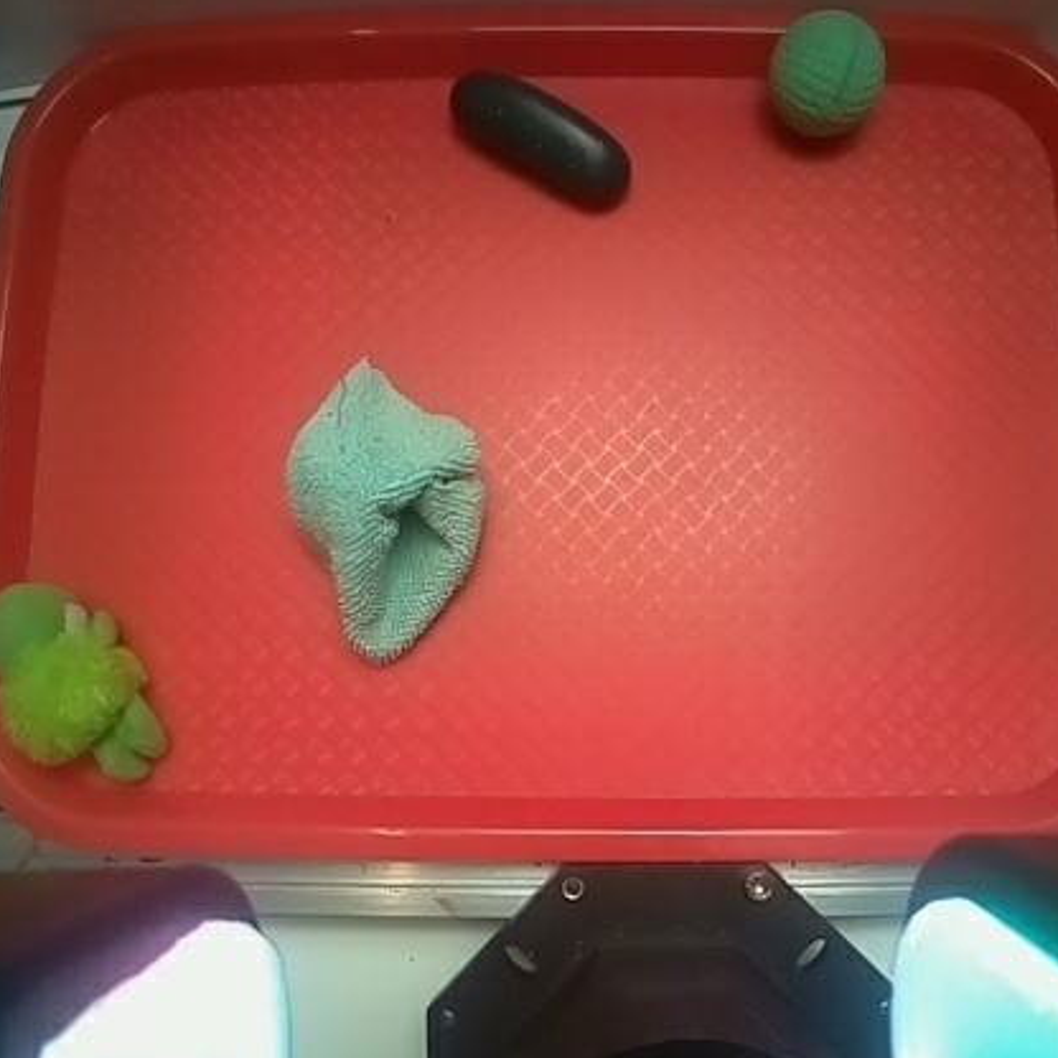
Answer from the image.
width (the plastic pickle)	1 inch
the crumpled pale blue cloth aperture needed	3 inches
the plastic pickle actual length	3 inches
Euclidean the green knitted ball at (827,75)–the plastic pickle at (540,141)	4 inches
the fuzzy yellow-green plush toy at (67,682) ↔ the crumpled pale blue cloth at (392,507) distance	5 inches
